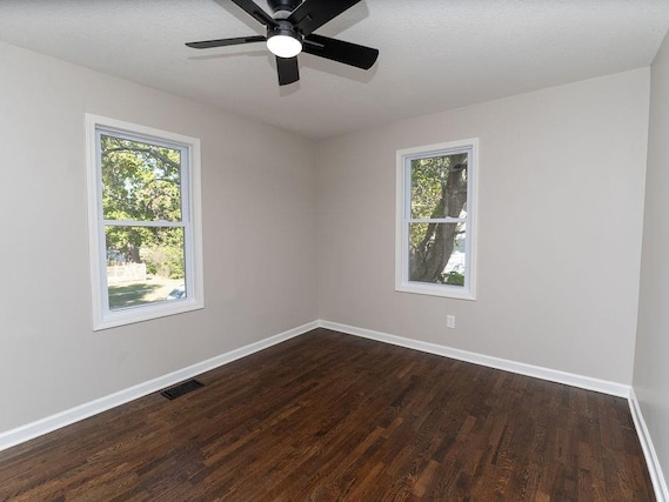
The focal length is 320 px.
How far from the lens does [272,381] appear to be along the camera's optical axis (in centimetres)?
290

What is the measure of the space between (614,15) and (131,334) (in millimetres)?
3880

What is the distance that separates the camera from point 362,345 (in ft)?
12.3

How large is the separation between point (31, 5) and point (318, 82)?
1.70 meters

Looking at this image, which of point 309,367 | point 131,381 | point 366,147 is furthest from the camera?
point 366,147

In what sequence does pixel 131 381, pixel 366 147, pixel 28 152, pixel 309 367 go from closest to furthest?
1. pixel 28 152
2. pixel 131 381
3. pixel 309 367
4. pixel 366 147

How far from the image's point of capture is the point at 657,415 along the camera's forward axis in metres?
1.75

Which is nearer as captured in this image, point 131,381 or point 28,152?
point 28,152

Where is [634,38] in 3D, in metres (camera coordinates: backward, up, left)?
(-1.93, 1.32, -1.87)

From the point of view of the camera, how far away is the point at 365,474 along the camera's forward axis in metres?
1.78

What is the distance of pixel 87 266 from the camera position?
2.44m

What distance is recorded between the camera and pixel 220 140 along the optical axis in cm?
321

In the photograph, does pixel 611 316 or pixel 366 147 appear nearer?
pixel 611 316

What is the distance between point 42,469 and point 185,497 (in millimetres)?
934

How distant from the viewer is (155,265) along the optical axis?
2.93m

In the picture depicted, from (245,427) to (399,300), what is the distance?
6.84 ft

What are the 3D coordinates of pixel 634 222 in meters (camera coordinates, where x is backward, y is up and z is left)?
(-2.38, 0.21, -2.29)

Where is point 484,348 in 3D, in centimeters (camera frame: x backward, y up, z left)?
(-312, -96, -149)

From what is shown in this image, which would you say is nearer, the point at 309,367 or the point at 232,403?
the point at 232,403

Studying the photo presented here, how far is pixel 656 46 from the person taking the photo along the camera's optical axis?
2.01 m

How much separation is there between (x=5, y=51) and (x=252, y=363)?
293 centimetres

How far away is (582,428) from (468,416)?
0.73 m

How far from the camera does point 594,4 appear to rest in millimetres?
1651
